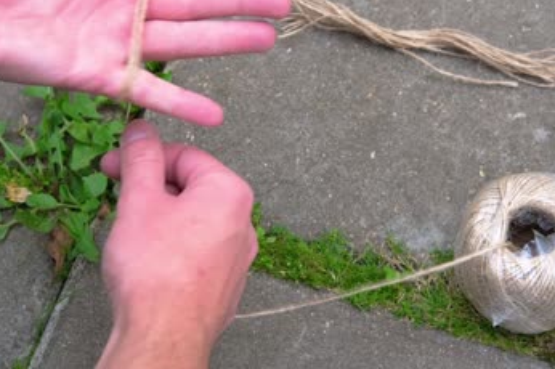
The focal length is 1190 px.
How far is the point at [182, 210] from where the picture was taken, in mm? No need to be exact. 791
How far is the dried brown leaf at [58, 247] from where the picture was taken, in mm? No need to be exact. 1019
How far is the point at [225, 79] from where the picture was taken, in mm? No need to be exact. 1087
